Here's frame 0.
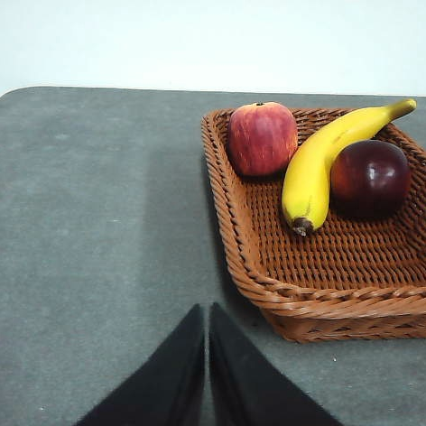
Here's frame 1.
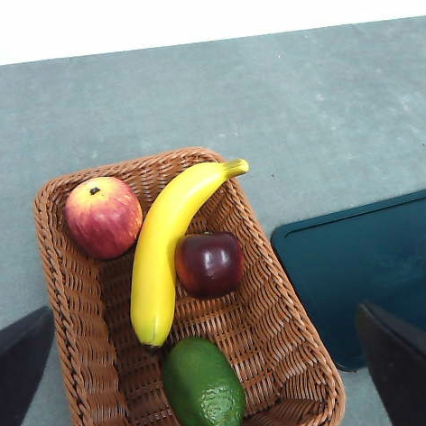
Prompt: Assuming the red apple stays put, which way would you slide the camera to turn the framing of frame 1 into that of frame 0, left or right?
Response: left

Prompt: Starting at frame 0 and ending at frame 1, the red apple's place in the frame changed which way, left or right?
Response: left

